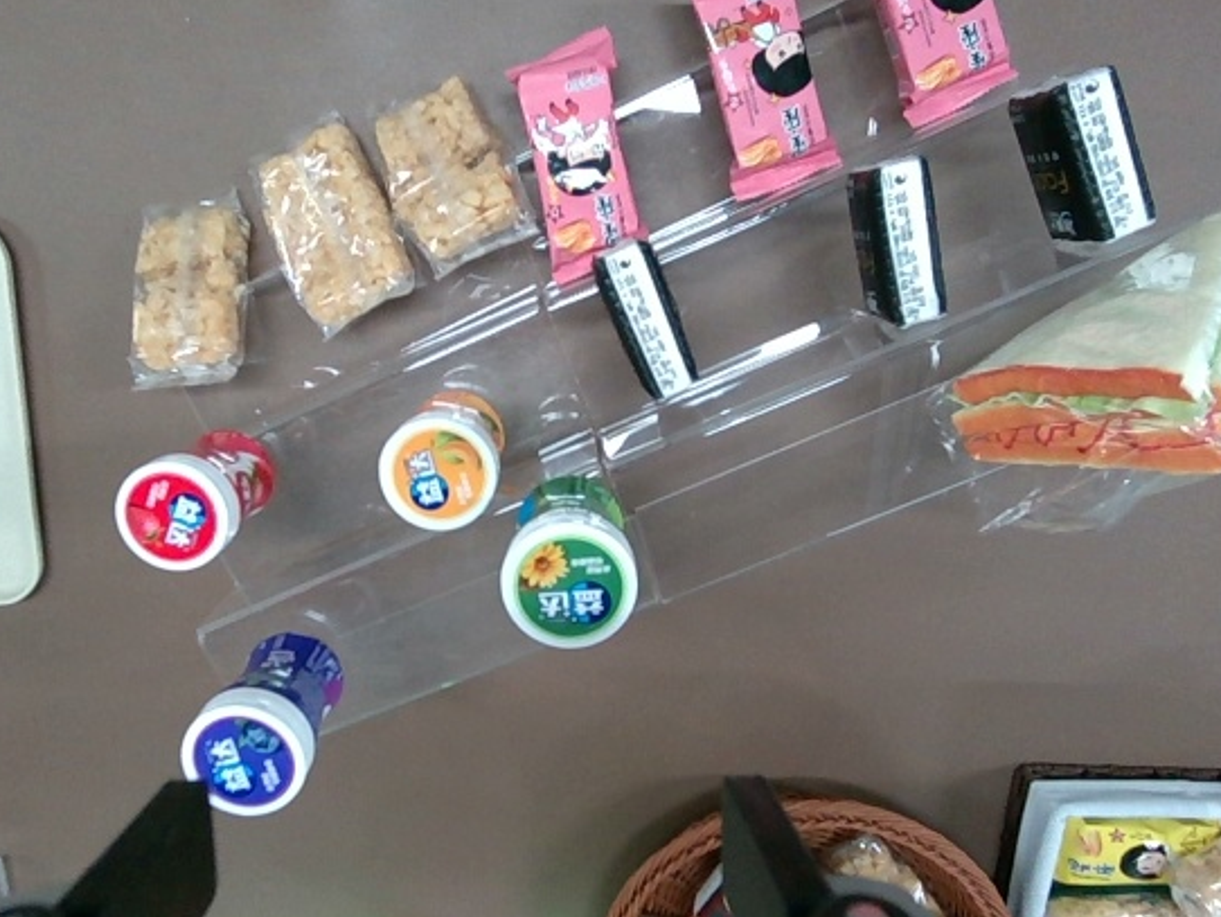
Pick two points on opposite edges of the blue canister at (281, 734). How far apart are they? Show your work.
Actual size ≈ 5.1 cm
Edge pixels: (226, 687), (313, 762)
Apparent size = √((313 - 226)² + (762 - 687)²) = 115 px
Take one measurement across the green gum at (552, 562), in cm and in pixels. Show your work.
Actual size ≈ 5.3 cm
Edge pixels: (503, 562), (636, 562)
Apparent size = 636 - 503 = 133 px
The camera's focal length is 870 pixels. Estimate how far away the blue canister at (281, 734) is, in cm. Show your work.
Distance = focal length × actual size / apparent size = 870 × 5.1 / 115 = 38.6 cm
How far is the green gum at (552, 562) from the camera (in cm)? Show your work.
Distance = focal length × actual size / apparent size = 870 × 5.3 / 133 = 34.7 cm
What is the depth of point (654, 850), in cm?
64.3
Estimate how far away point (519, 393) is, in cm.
55.6
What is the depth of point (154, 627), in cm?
61.6
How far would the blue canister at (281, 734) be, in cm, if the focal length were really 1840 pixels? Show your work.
Distance = focal length × actual size / apparent size = 1840 × 5.1 / 115 = 81.6 cm
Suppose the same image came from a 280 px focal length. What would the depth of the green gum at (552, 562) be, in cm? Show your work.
Distance = focal length × actual size / apparent size = 280 × 5.3 / 133 = 11.2 cm
